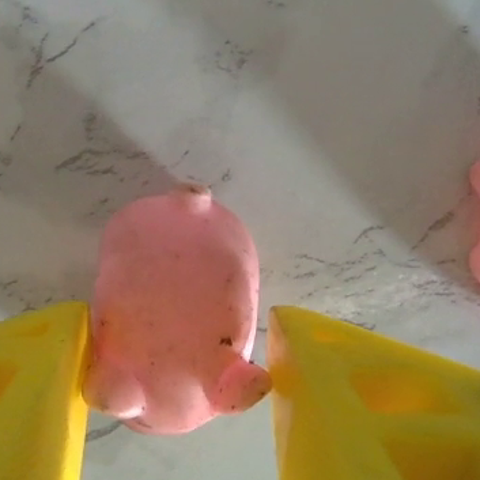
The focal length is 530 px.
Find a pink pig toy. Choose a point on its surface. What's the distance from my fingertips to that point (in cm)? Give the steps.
Where the fingertips would meet: at (181, 332), depth: about 9.5 cm
Pink pig toy: at (176, 291), depth: about 8.6 cm
Ahead = object depth - fingertip depth = 8.6 - 9.5 = -0.9 cm
Right of the fingertips: about -0.1 cm
Down from the fingertips: about -0.9 cm
Distance = sqrt(ahead^2 + right^2 + down^2) = sqrt((-0.9)^2 + (-0.1)^2 + (-0.9)^2) = 1.3 cm
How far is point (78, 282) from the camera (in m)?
0.109
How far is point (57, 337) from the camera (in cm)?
7.7
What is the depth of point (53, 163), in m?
0.106
